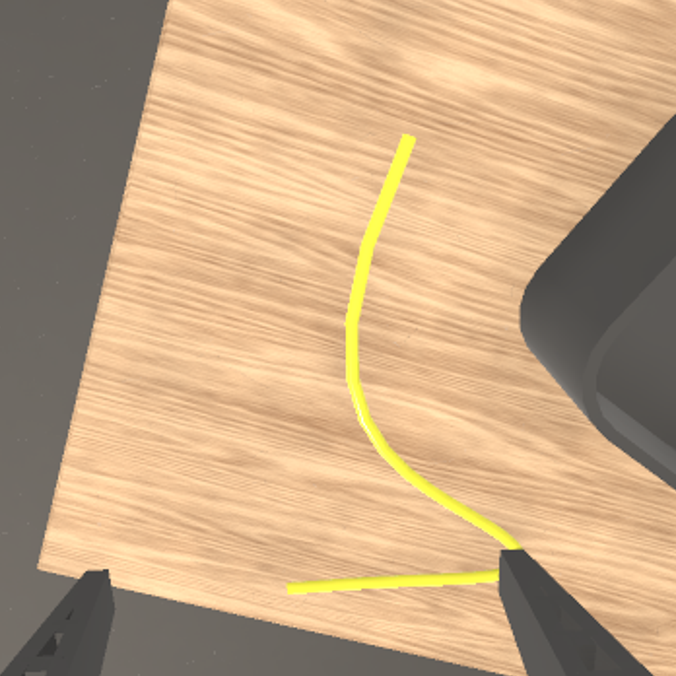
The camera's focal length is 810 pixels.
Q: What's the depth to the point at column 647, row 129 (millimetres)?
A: 354
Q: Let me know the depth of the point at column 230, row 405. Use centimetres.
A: 38.1
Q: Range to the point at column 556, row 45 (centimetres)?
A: 33.8
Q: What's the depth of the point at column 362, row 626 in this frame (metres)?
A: 0.436
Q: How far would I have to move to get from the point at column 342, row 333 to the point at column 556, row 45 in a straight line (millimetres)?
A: 148
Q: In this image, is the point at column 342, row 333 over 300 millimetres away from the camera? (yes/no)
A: yes
